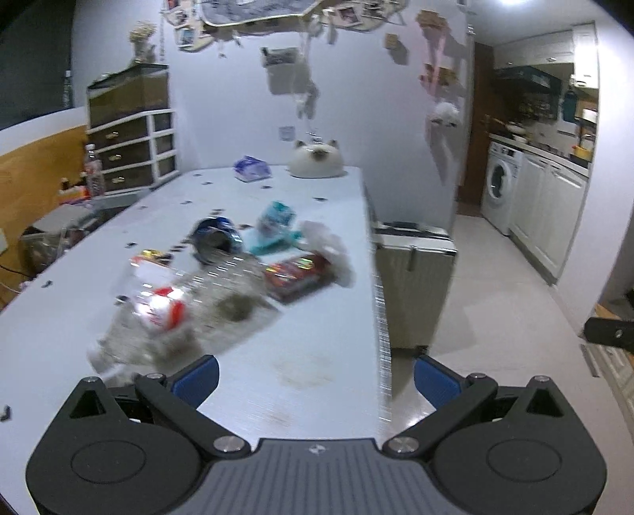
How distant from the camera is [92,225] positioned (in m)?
0.812

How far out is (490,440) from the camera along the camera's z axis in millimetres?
55

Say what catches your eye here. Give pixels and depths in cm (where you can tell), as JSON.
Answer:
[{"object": "crushed clear plastic bottle", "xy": [178, 305]}, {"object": "white table", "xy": [317, 317], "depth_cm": 34.9}, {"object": "dark red snack wrapper", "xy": [297, 275], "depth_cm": 38.0}, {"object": "tipped blue can", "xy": [216, 240], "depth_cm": 43.1}, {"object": "teal packet", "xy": [274, 226], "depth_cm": 47.8}, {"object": "crumpled white plastic bag", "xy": [329, 246], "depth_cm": 39.9}]

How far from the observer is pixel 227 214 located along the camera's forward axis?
643 millimetres

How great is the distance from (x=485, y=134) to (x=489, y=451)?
3.507m

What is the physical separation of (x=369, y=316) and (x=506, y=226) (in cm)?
265.6

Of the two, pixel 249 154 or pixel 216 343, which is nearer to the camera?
pixel 216 343

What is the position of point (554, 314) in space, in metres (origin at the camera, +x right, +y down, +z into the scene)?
(1.522, 0.161, 1.432)

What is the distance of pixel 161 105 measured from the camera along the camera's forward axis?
2.863 ft

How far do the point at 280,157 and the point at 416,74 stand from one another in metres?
0.608

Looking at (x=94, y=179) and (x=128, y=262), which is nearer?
(x=128, y=262)

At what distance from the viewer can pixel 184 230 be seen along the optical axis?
1.896ft

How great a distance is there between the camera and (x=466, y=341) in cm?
131.1

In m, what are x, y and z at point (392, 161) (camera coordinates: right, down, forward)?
(0.284, -0.478, 1.006)

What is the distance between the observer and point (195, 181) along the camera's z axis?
3.067 feet

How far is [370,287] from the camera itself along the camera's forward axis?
1.308 feet

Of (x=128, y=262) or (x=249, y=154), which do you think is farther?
(x=249, y=154)

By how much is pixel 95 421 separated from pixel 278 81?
114.2 cm
